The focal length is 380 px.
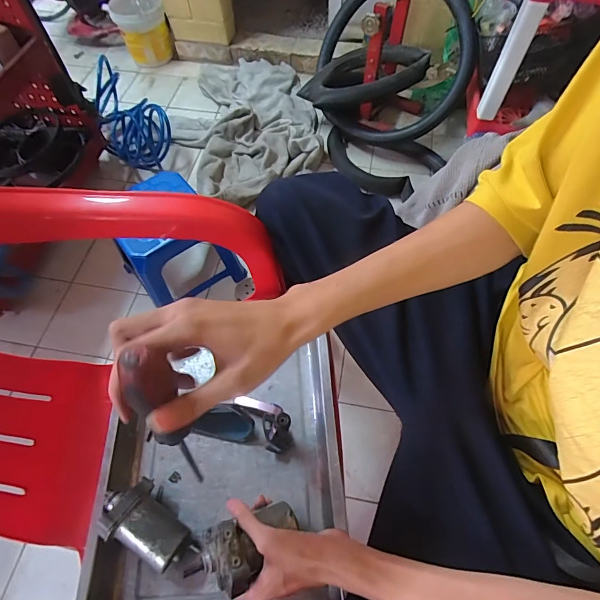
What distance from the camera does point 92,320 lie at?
41.83 inches

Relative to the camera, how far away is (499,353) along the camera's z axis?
1.416 ft

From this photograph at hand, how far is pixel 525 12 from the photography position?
854mm

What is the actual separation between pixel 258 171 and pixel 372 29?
518 millimetres

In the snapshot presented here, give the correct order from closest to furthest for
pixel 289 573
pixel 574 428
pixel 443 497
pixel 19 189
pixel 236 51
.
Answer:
pixel 574 428 → pixel 289 573 → pixel 443 497 → pixel 19 189 → pixel 236 51

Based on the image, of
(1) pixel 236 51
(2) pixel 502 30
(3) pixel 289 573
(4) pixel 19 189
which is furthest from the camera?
(1) pixel 236 51

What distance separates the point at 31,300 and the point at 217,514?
96.9 centimetres

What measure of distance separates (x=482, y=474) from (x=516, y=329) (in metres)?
0.158

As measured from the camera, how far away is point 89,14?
6.343 feet

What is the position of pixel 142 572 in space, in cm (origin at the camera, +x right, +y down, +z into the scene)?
(-18.5, 32.0, 44.4)

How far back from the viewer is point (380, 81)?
3.930ft

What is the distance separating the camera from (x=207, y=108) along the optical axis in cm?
151.7

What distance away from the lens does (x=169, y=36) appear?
5.335ft

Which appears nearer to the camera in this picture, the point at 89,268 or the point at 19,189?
the point at 19,189

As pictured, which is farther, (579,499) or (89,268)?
(89,268)

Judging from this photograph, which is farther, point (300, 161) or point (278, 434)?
point (300, 161)

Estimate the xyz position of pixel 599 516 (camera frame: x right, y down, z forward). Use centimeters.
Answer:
(21.1, 15.3, 26.6)

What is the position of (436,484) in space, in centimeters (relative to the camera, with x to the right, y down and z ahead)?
(14.4, 19.6, 40.1)

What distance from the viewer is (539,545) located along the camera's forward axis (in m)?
0.339

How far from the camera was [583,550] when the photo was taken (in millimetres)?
333

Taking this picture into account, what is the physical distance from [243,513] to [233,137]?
50.63 inches

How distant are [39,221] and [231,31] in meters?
1.605

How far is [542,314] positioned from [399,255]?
160 millimetres
